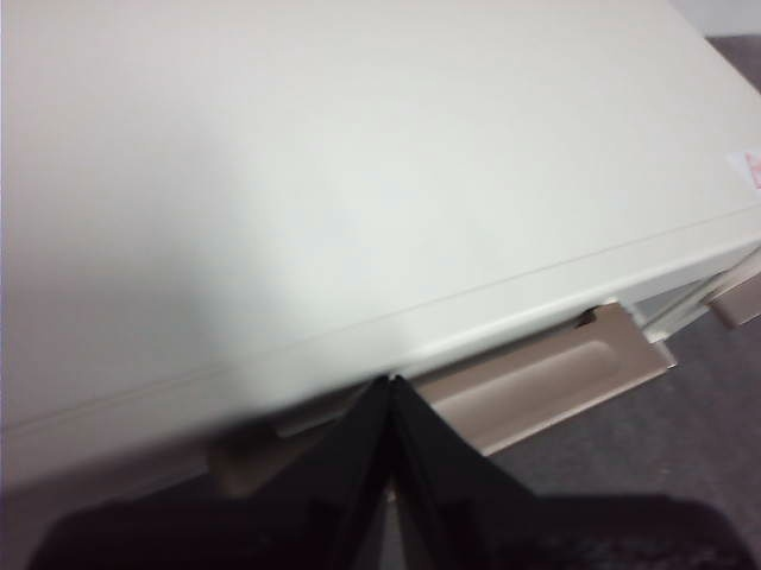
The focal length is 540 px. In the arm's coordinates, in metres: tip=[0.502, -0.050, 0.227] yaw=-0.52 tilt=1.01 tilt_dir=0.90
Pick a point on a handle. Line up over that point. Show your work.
Handle: at (536, 386)
Going straight down, the gripper lands at: (392, 418)
Gap right in the picture ≈ 0.046 m
Gap up in the picture ≈ 0.019 m
Picture right, in the arm's axes = (cos(yaw), sin(yaw)) = (cos(-0.52), sin(-0.52)) = (0.868, -0.497)
Picture up, in the arm's axes = (-sin(yaw), cos(yaw)) = (0.497, 0.868)
Move = gap right × picture right + gap up × picture up = 0.046 × (0.868, -0.497) + 0.019 × (0.497, 0.868) = (0.049, -0.006) m
Target = tip + move = (0.502, -0.050) + (0.049, -0.006) = (0.551, -0.056) m
Length of the move = √(0.049² + (-0.006)²) = 0.049 m
Lined up before moving (within 0.02 m)? 0.049 ≥ 0.02, so no
